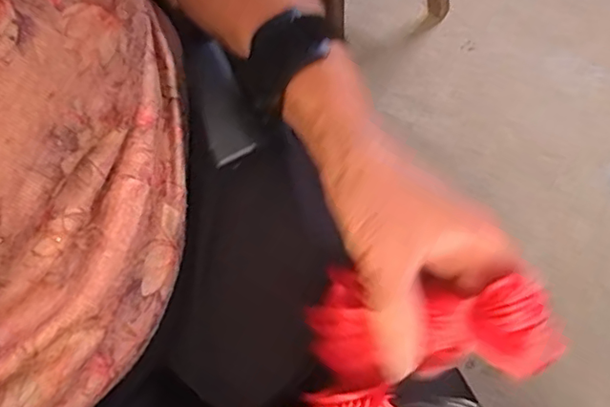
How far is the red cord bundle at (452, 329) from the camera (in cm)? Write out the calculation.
Edge pixels: (311, 329), (558, 329)
True size ≈ 12.3 cm
Size in the image = 558 − 311 = 247 px
Focal length ≈ 560 px
Depth = focal length × true size ÷ size in the image = 560 × 12.3 ÷ 247 = 27.9 cm
